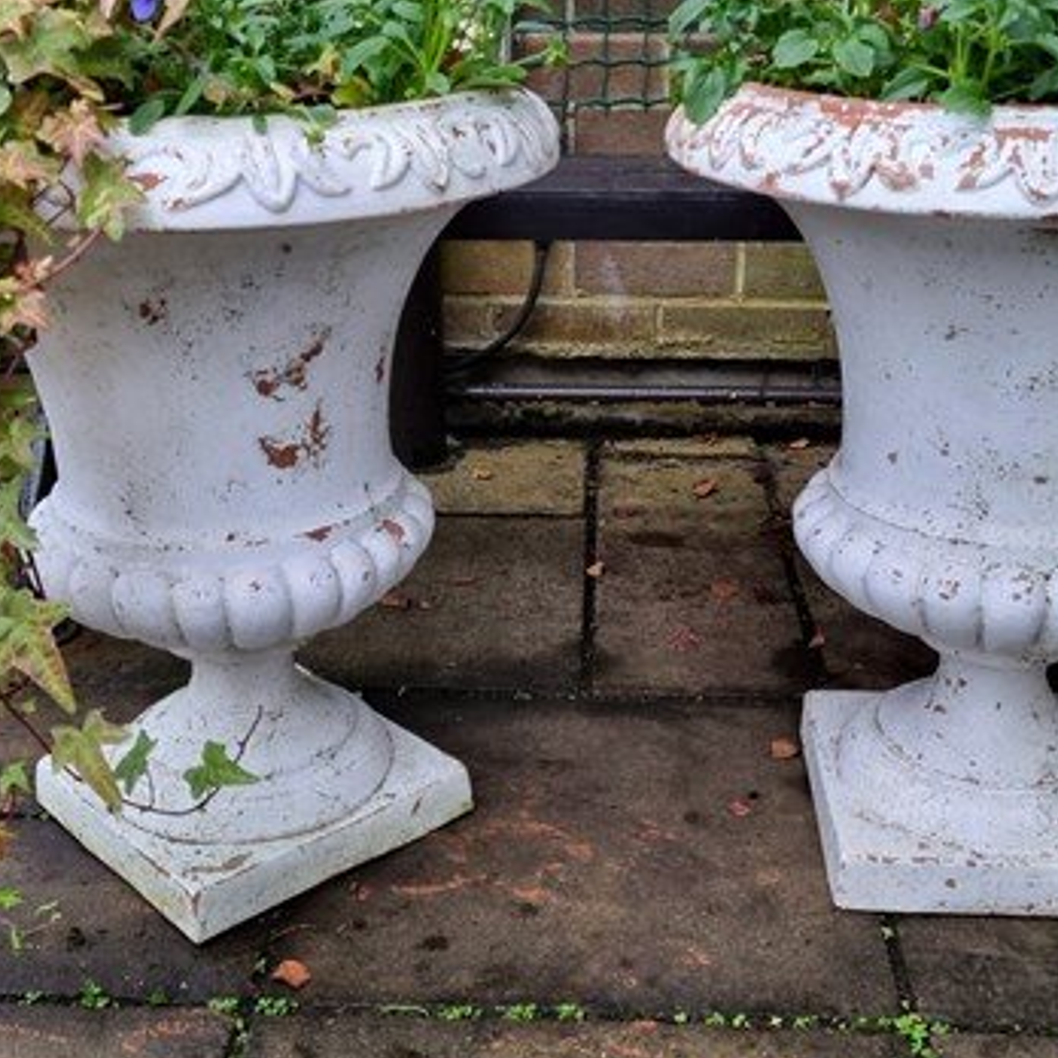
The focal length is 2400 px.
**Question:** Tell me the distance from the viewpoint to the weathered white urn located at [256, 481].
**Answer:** Approximately 208 cm

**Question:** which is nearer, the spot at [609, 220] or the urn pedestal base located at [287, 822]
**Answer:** The urn pedestal base located at [287, 822]

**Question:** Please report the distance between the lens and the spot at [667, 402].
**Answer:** Approximately 326 cm

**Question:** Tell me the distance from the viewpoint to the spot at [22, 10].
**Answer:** Approximately 181 cm

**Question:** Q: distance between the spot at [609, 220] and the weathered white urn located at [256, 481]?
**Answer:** Approximately 68 cm

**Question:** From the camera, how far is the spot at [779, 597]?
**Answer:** Approximately 274 cm

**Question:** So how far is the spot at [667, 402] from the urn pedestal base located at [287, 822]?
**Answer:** Approximately 120 cm

